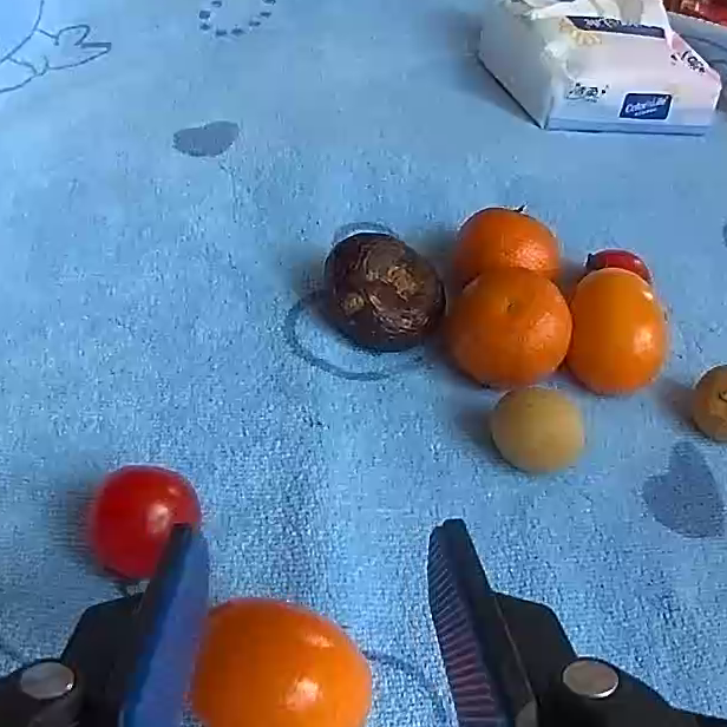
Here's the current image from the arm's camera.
Q1. If the small red tomato at <137, 506> and the dark wrinkled fruit at <380, 288> were accidentally swapped, on which side of the small red tomato at <137, 506> would the dark wrinkled fruit at <380, 288> then be, left or right?
A1. left

Q2. In this photo, which edge of the small red tomato at <137, 506> faces toward the dark wrinkled fruit at <380, 288>: left or right?
A2. right

Q3. For an observer way out past the small round orange fruit at <281, 682> and the dark wrinkled fruit at <380, 288>, facing the camera, which would be the background object, the dark wrinkled fruit at <380, 288> or the small round orange fruit at <281, 682>?
A3. the small round orange fruit

Q4. With equal real widths, which would appear wider in the image: the dark wrinkled fruit at <380, 288> or the small round orange fruit at <281, 682>?
A4. the small round orange fruit

